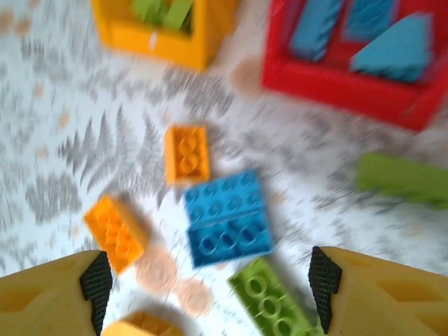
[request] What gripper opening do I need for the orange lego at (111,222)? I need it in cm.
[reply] Roughly 3.7 cm
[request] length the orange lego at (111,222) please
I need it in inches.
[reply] Roughly 2.5 in
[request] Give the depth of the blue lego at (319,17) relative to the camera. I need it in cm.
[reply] Roughly 24.2 cm
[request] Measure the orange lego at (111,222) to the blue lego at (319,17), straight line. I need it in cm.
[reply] Roughly 24.3 cm
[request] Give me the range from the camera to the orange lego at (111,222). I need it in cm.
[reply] Roughly 27.3 cm
